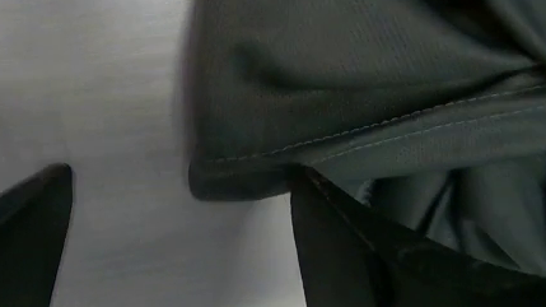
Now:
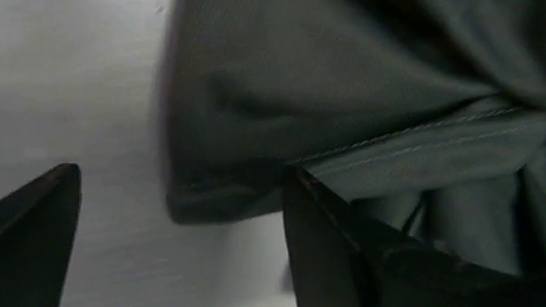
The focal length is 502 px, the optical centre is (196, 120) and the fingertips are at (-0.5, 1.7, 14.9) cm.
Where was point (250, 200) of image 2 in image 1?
[275, 177]
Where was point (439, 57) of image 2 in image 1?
[477, 29]
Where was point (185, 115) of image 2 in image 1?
[211, 86]
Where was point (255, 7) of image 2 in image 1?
out of view
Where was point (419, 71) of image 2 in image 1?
[454, 44]
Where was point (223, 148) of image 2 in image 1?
[249, 122]
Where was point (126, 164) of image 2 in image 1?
[147, 142]
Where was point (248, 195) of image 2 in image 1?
[274, 172]
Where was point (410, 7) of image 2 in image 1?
out of view
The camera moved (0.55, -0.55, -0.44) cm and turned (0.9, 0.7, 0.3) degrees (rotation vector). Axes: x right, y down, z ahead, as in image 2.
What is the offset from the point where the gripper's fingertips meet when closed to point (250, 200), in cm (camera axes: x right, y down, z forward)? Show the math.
Same point in image 1: (275, 177)
Lens distortion: small
With the camera's turn undone = (275, 177) rotated by (-0.9, -0.7, -0.3) degrees = (269, 184)
Disparity in x = 269 - 250 = 19 px
Pixels from centre = 269 - 196 = 73 px
Depth = (focal length * move right - pixels from centre * move ahead) / disparity = (502 * 0.55 - 73 * (-0.44)) / 19 = (276.1 - (-32.12)) / 19 = 308.22 / 19 = 16.2 cm
Right of the camera = (x - centre x) * depth / focal length = (250 - 196) * 16.2 / 502 = 1.7 cm
Down from the camera = (y - centre y) * depth / focal length = (200 - 120) * 16.2 / 502 = 2.6 cm
Offset = (right, down, depth) - fingertips = (1.7, 2.6, 16.2) - (-0.5, 1.7, 14.9) = (2.2, 0.9, 1.3) cm
Would the fingertips close on that exact spot? maybe
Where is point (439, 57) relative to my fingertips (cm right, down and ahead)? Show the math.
Same point in image 1: (477, 29)
Lens distortion: small
With the camera's turn undone = (477, 29) rotated by (-0.9, -0.7, -0.3) degrees = (468, 36)
Disparity in x = 468 - 439 = 29 px
Pixels from centre = 468 - 196 = 272 px
Depth = (focal length * move right - pixels from centre * move ahead) / disparity = (502 * 0.55 - 272 * (-0.44)) / 29 = (276.1 - (-119.68)) / 29 = 395.78 / 29 = 13.6 cm
Right of the camera = (x - centre x) * depth / focal length = (439 - 196) * 13.6 / 502 = 6.6 cm
Down from the camera = (y - centre y) * depth / focal length = (57 - 120) * 13.6 / 502 = -1.7 cm
Offset = (right, down, depth) - fingertips = (6.6, -1.7, 13.6) - (-0.5, 1.7, 14.9) = (7.1, -3.4, -1.3) cm
Would the fingertips close on that exact spot? no
